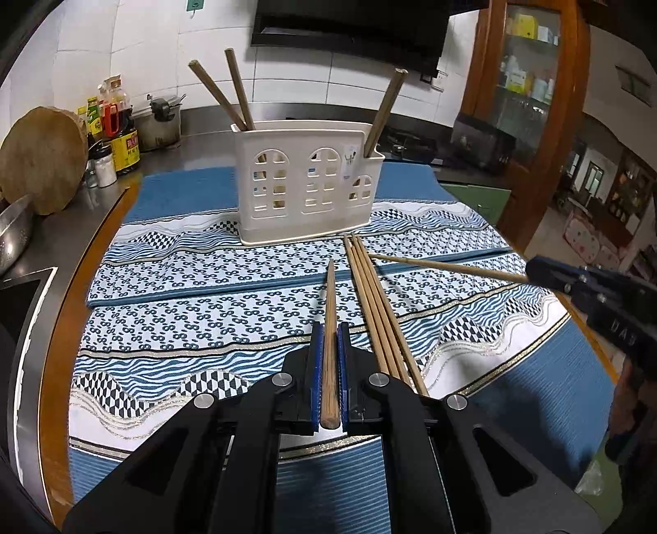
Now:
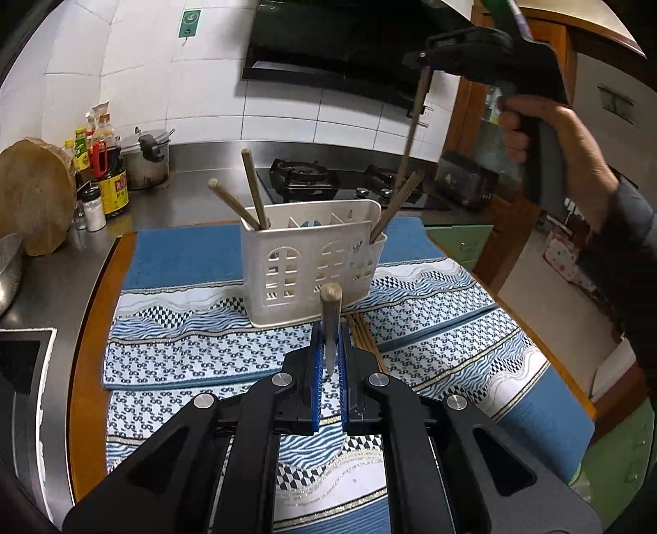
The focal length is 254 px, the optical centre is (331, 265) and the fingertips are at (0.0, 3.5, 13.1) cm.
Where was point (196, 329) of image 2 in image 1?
[185, 246]
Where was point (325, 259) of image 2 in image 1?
[315, 167]
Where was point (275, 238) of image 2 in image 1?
[262, 139]
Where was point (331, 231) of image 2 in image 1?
[320, 136]
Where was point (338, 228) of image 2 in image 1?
[328, 134]
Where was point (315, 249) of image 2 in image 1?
[304, 153]
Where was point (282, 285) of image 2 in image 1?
[271, 194]
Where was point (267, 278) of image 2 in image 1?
[255, 185]
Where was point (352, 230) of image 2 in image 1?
[343, 138]
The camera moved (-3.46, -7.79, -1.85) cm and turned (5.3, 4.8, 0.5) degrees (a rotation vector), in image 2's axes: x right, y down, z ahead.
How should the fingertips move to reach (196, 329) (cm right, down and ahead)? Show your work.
Same point in image 1: (185, 246)
Lens distortion: too large to triangulate
Depth ~ 28.8 cm
Right of the camera ~ -17.4 cm
Down from the camera ~ 8.3 cm
Offset = (right, down, depth) - fingertips = (-17.4, 8.3, 28.8) - (0.0, 3.5, 13.1) = (-17.4, 4.8, 15.7) cm
If I closed now, would that point be between the fingertips? no
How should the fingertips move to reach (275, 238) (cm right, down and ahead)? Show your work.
Same point in image 1: (262, 139)
Lens distortion: too large to triangulate
Depth ~ 24.8 cm
Right of the camera ~ -5.5 cm
Down from the camera ~ -2.8 cm
Offset = (right, down, depth) - fingertips = (-5.5, -2.8, 24.8) - (0.0, 3.5, 13.1) = (-5.5, -6.3, 11.7) cm
If I closed now, would that point be between the fingertips? no
